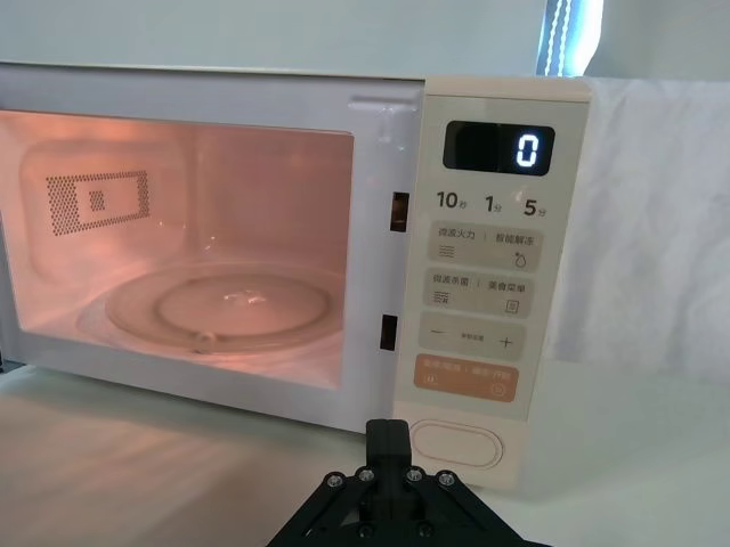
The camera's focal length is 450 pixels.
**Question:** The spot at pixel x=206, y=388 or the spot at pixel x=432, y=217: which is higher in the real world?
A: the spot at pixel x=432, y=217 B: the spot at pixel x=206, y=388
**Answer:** A

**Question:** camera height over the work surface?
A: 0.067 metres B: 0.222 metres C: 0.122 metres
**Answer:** B

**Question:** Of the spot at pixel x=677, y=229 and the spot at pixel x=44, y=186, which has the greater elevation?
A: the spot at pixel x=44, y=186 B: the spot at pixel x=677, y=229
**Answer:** A

